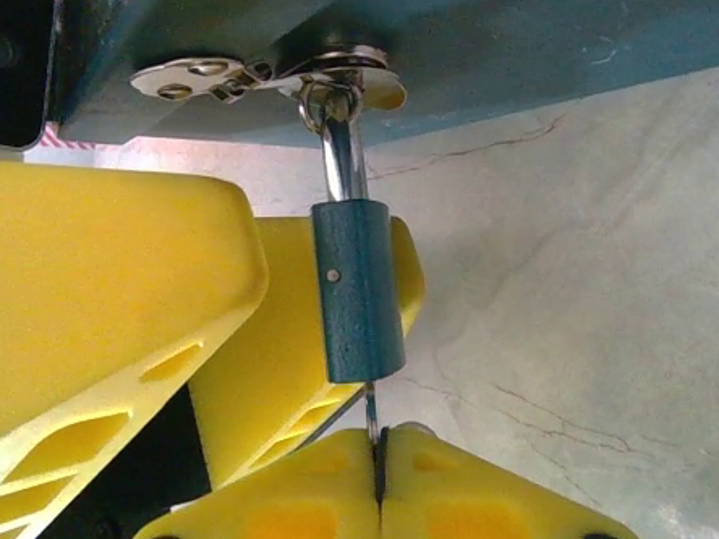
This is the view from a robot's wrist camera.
What distance is there between the padlock at (x=357, y=297) and the spot at (x=488, y=324)? Answer in inches. Just the number.
Answer: 2.0
Report the depth value at the key at (x=373, y=420). Answer in inches. Just the number.
Answer: 3.7
How much distance separates the camera from the padlock at (x=357, y=297)? Answer in inches. Just the number.
Answer: 3.4
How far back from the lens is the hasp at (x=266, y=78)? Answer in inches. Just the number.
Answer: 3.6
what is distance of the tabletop at (x=669, y=321) to the camera
Answer in inches. Just the number.
Answer: 3.7
Is the spot at (x=242, y=513) more remote from the camera than the spot at (x=488, y=324)?
Answer: nope
please estimate depth for the spot at (x=559, y=441)
Answer in inches. Just the number.
Answer: 4.5
